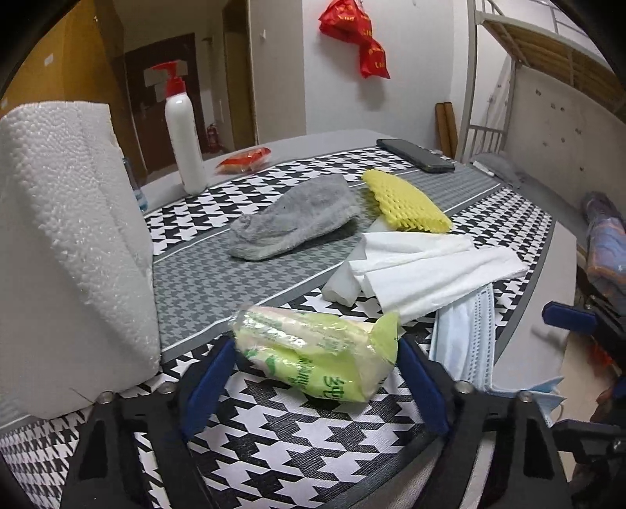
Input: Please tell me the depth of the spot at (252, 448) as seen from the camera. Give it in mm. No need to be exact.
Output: around 95 millimetres
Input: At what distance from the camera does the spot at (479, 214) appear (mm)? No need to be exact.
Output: around 248 millimetres
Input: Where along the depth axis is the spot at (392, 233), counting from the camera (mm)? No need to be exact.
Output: around 184 millimetres
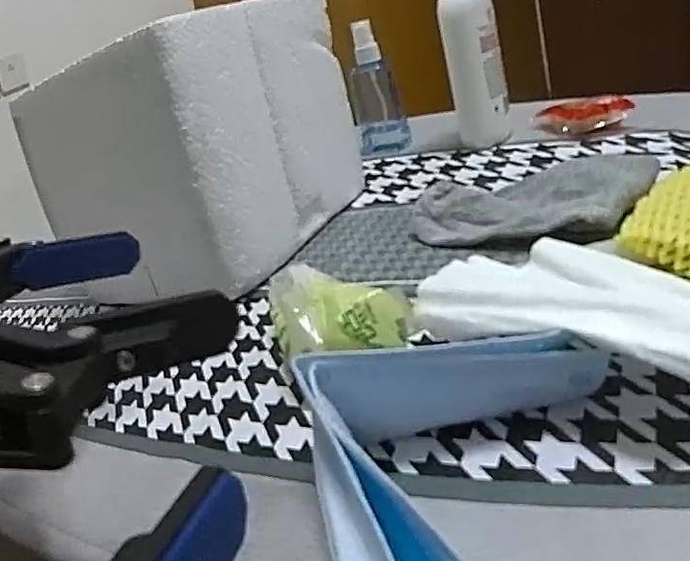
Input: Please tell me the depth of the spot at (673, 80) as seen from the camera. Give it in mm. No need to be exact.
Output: around 3287 millimetres
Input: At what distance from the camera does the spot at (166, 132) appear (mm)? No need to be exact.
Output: around 296 millimetres
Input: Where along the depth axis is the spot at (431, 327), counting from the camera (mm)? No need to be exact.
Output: around 212 millimetres
